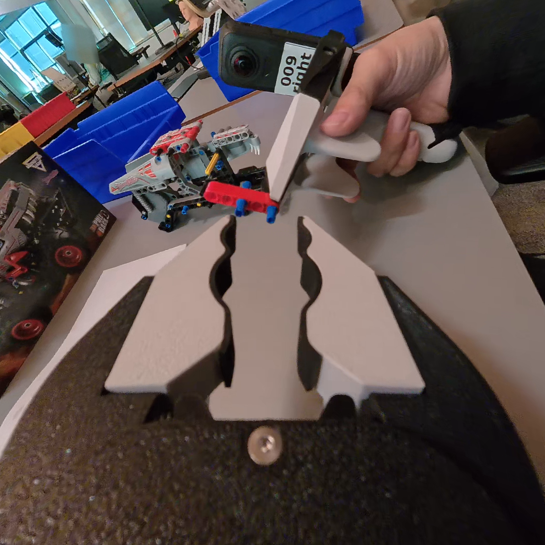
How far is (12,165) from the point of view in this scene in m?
0.315

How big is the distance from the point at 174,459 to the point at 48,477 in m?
0.022

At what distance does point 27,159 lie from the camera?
331mm

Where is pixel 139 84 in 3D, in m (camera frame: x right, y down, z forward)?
(-1.521, -2.165, 3.054)

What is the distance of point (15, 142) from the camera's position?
1.511m

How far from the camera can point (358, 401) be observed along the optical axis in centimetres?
6.7

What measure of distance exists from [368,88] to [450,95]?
74mm

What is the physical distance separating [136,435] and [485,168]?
581mm

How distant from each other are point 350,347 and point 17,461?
0.070 m

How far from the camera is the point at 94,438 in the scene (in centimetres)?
5.7

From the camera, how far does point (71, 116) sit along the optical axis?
174.5 centimetres

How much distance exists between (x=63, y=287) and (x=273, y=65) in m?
0.344

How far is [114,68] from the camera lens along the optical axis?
133.32 inches

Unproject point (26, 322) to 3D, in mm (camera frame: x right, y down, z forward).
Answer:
(-265, 51, 310)

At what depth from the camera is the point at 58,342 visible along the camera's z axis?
30.0cm

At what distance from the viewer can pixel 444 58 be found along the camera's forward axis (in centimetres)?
17.8

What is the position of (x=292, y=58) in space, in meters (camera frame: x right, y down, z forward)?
(0.016, -0.176, 0.219)

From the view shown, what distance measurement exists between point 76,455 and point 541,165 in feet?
1.105
